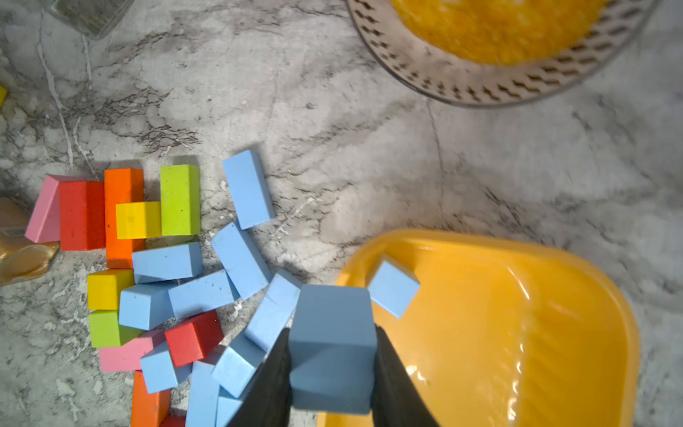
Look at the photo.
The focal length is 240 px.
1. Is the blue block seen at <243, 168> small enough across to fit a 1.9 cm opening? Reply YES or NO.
NO
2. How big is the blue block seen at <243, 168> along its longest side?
6.0 cm
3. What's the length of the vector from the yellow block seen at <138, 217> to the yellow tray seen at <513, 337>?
32.6 cm
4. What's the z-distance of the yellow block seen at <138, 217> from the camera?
20.9 cm
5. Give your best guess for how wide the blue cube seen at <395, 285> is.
3.4 cm
